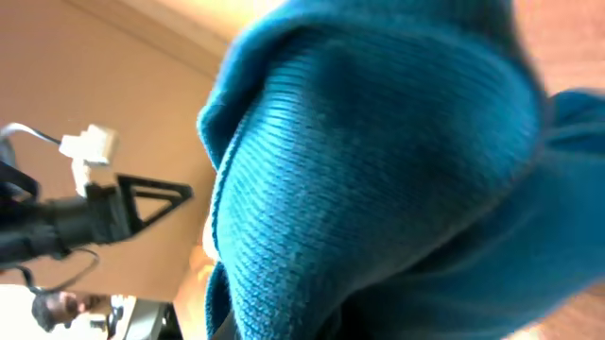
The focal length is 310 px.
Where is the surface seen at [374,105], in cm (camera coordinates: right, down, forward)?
(1.7, -1.4, 6.8)

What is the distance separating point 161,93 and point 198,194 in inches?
11.80

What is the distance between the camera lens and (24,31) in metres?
0.649

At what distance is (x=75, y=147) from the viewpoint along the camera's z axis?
329mm

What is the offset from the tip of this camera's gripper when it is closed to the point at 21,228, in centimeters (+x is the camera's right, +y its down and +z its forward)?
(-26.7, 2.2, 19.6)

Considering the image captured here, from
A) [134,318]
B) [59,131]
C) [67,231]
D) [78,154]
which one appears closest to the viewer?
[67,231]

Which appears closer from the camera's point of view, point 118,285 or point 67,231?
point 67,231

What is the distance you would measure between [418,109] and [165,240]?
94.3cm

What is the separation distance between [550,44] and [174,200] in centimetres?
41.3

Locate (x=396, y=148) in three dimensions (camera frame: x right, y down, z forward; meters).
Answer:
(0.021, -0.004, 0.068)

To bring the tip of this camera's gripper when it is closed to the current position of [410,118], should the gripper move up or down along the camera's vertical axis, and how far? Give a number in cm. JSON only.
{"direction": "up", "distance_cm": 4.6}

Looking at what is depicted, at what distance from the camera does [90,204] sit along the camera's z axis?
11.71 inches

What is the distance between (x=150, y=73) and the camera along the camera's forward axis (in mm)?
783

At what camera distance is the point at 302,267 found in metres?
0.063

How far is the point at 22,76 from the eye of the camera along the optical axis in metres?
0.662

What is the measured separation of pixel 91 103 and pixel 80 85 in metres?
0.044

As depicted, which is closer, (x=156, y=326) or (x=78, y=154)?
(x=78, y=154)

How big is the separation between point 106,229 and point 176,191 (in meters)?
0.077

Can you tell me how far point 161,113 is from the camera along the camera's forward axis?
0.815 meters

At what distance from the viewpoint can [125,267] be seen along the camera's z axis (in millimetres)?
844

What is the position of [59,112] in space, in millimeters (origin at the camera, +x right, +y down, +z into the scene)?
(-559, -131, 705)

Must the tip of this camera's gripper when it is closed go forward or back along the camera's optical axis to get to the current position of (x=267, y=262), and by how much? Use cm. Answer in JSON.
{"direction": "back", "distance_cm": 3.0}

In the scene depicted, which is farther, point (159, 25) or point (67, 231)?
point (159, 25)

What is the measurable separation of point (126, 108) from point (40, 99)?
6.69 inches

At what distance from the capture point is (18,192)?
310 millimetres

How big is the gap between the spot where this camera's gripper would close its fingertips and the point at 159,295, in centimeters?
98.0

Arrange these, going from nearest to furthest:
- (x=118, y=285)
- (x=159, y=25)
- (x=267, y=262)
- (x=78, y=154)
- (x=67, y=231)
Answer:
(x=267, y=262)
(x=67, y=231)
(x=78, y=154)
(x=159, y=25)
(x=118, y=285)
